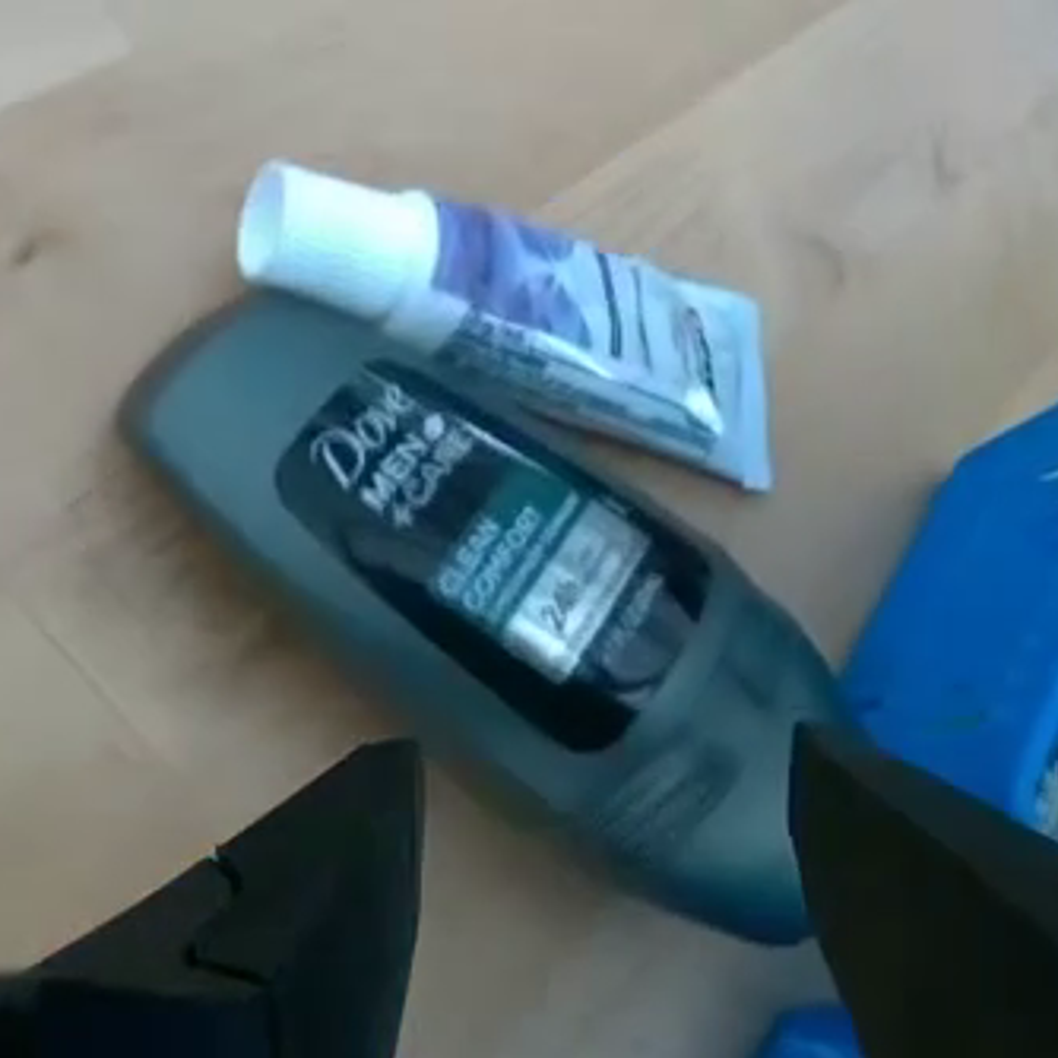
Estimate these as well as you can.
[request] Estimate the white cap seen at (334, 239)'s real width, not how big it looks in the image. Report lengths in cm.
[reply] My estimate is 1.6 centimetres.
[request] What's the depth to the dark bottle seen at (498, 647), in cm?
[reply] 11.9 centimetres or so.
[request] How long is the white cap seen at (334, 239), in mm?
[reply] I make the white cap seen at (334, 239) about 26 millimetres.
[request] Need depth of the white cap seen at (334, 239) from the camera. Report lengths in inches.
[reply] Around 5.1 inches.
